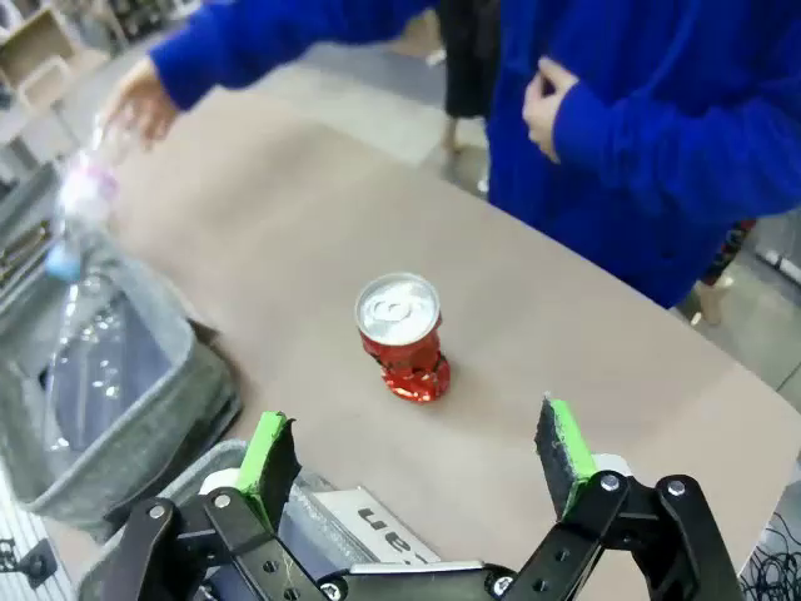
What's the grasp width for the crushed red metal can? Answer in millimeters.

~46mm

Report the depth value at the crushed red metal can. Answer in millimeters.

~278mm

